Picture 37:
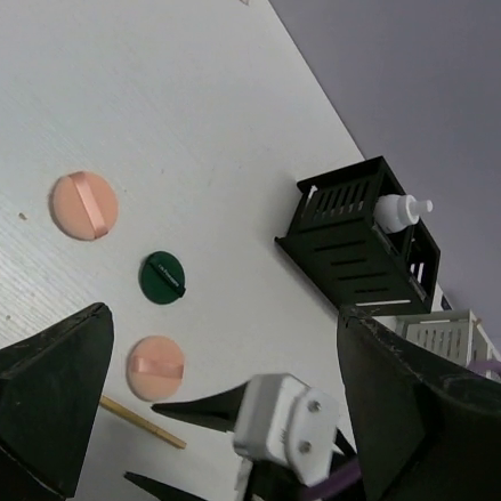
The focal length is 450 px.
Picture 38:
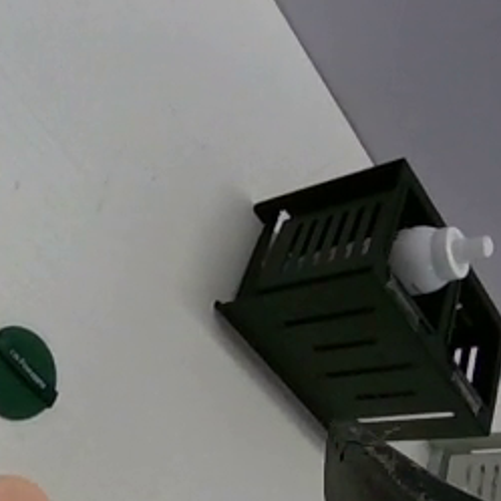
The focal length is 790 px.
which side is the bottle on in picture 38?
right
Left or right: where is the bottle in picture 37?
right
